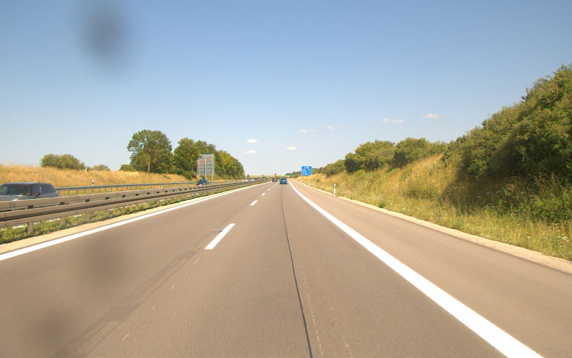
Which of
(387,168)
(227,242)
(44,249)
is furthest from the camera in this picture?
(387,168)

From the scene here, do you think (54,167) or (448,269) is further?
(54,167)

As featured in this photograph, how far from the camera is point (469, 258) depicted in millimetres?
9932

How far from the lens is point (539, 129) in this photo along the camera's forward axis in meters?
17.1

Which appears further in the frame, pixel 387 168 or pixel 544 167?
pixel 387 168

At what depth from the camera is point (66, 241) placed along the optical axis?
12022mm

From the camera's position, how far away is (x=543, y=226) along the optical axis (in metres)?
14.7

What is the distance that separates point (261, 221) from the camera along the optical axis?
18.2 meters

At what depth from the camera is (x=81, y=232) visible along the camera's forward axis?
1392 cm

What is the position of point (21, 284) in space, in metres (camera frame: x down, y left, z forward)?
(1.43, 3.77, 7.21)

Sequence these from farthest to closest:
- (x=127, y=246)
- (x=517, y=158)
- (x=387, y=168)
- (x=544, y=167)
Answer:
(x=387, y=168)
(x=517, y=158)
(x=544, y=167)
(x=127, y=246)

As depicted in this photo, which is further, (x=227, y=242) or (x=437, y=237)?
(x=437, y=237)

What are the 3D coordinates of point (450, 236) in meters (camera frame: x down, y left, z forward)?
(1.52, -4.61, 14.11)

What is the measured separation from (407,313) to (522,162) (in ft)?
50.3

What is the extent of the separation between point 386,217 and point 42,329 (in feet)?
54.8

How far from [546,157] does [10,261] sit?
1629 cm

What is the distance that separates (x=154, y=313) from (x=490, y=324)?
12.2 feet

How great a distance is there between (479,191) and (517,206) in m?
3.61

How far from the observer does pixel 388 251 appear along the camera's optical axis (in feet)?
35.8

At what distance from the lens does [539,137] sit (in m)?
17.3

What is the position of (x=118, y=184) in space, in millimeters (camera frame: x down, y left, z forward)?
(678, 23802, 71500)

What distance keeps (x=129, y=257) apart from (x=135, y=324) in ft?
15.1

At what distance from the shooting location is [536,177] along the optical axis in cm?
1808
